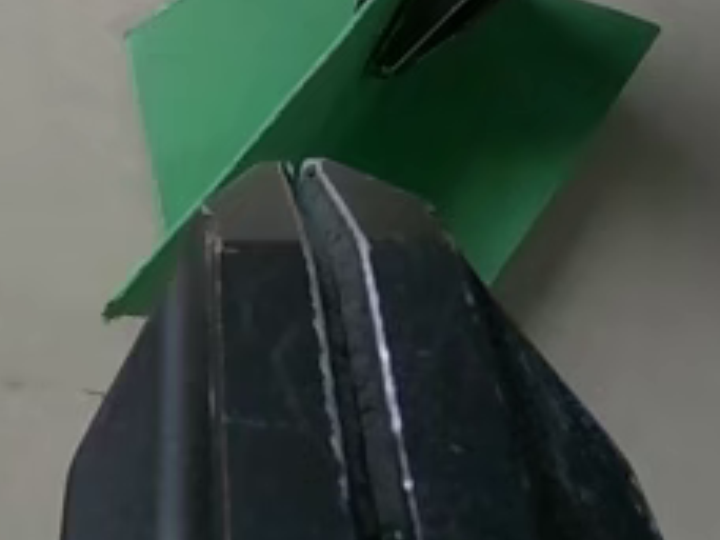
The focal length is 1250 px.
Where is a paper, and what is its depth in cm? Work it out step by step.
Position in the image: (254, 64)
Endpoints: (130, 54), (522, 236)
Apparent size = √((522 − 130)² + (236 − 54)²) = 432 px
True size ≈ 7.1 cm
Distance from the camera = focal length × true size ÷ apparent size = 1250 × 7.1 ÷ 432 = 20.5 cm
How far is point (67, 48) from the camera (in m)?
0.206
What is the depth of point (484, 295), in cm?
7.4
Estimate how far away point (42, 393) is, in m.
0.167
